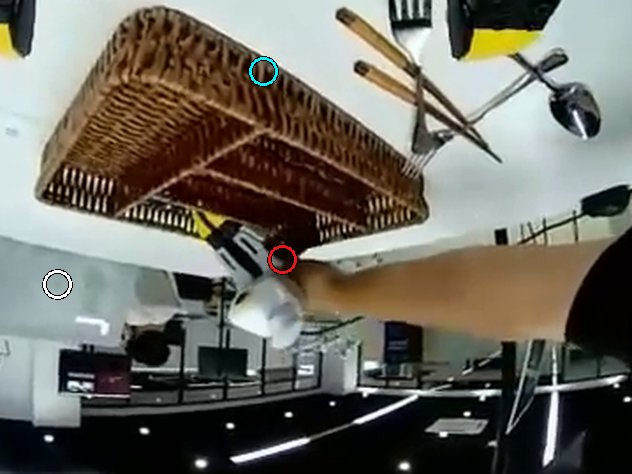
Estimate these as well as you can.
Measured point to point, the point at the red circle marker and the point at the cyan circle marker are 27.3 centimeters apart.
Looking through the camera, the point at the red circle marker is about 45.8 centimeters away.
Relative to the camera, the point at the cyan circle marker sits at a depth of 22.0 centimeters.
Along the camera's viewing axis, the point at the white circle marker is 83.6 centimeters out.
